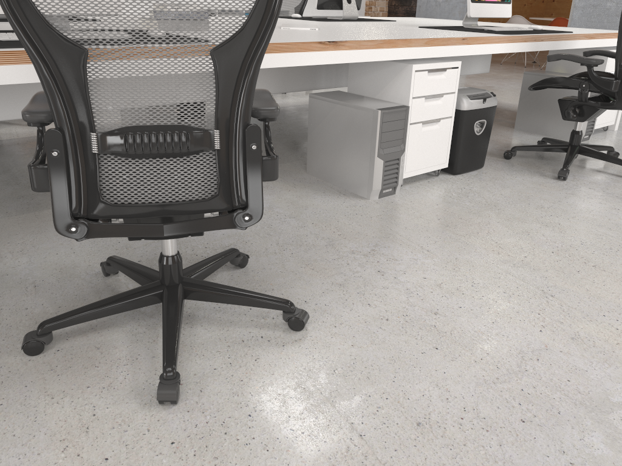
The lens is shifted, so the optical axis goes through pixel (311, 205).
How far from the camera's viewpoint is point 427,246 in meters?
2.21

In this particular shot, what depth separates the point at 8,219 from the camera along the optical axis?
2.33m

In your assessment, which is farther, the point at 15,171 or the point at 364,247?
the point at 15,171

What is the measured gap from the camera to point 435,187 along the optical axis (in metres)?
2.91

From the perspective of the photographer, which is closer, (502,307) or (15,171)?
(502,307)

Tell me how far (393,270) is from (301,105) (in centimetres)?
323

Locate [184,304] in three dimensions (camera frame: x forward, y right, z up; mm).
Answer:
(1740, -410, -319)

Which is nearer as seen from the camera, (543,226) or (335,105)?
(543,226)

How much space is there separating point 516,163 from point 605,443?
7.82 ft

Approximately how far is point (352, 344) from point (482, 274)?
2.26 feet

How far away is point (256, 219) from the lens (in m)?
1.29

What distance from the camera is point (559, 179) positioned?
10.2ft

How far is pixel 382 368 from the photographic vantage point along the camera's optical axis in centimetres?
147

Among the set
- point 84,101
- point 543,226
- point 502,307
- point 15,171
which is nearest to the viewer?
point 84,101

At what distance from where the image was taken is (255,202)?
1295 millimetres

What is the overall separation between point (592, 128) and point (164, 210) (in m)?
3.75

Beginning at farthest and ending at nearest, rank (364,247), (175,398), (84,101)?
(364,247)
(175,398)
(84,101)

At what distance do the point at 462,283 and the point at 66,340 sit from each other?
1.31 metres

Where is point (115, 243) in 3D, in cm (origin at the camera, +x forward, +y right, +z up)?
(215, -78, -15)

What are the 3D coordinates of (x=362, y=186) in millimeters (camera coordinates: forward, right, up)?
(2724, 260, 97)

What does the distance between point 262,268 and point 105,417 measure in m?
0.83

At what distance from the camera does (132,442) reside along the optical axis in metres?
1.20

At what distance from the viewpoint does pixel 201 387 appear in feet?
4.51
